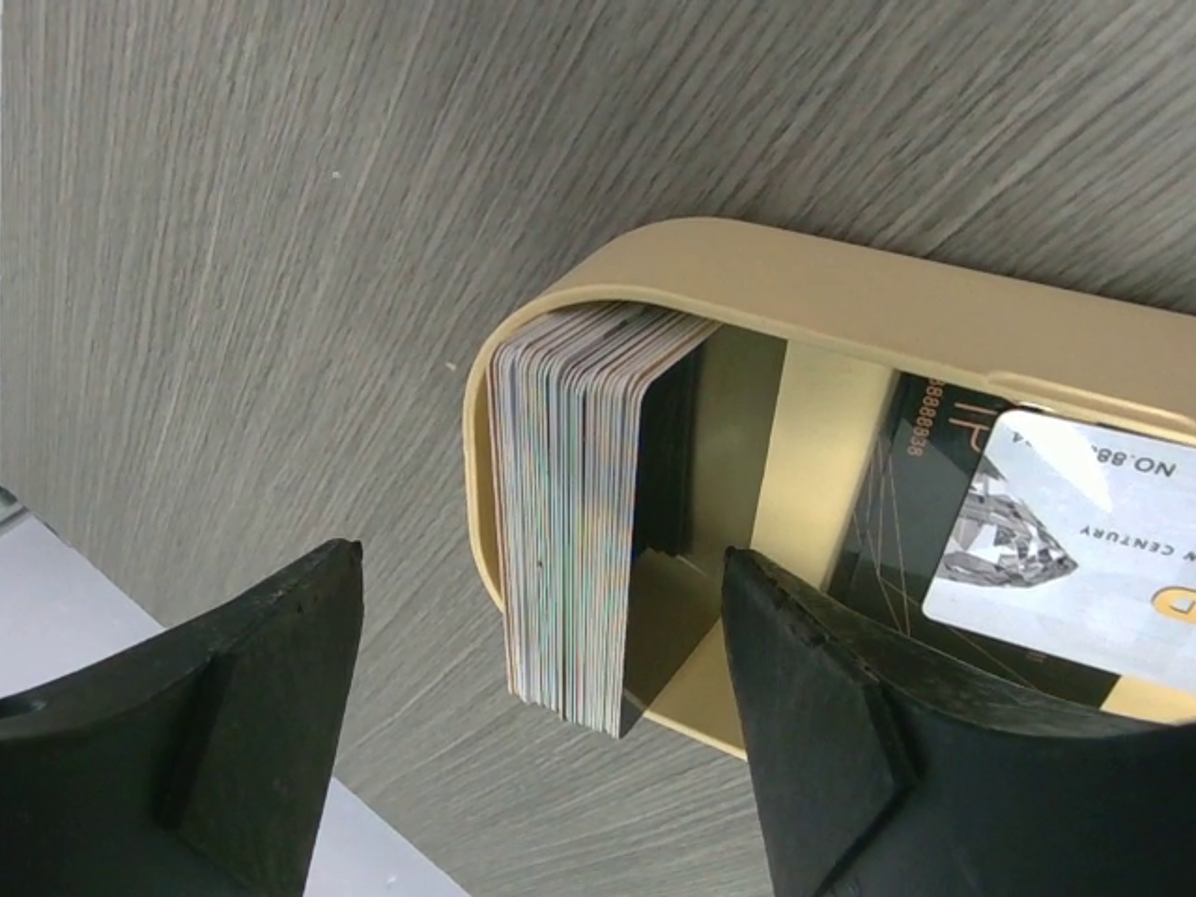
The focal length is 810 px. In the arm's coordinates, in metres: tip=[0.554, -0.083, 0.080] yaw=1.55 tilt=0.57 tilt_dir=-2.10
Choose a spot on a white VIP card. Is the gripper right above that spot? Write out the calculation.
White VIP card: at (1144, 555)
Spot straight below the gripper: (539, 550)
Offset right in the image ≈ 0.098 m
Offset up in the image ≈ 0.002 m
Image right, in the arm's axes = (cos(yaw), sin(yaw)) = (cos(1.55), sin(1.55)) = (0.021, 1.000)
Image up, in the arm's axes = (-sin(yaw), cos(yaw)) = (-1.000, 0.021)
Move = offset right · image right + offset up · image up = 0.098 · (0.021, 1.000) + 0.002 · (-1.000, 0.021) = (0.000, 0.098) m
New position = tip + move = (0.554, -0.083) + (0.000, 0.098) = (0.554, 0.015) m
Distance to move = √(0.000² + 0.098²) = 0.098 m
Lined up (within 0.02 m)? 0.098 ≥ 0.02, so no
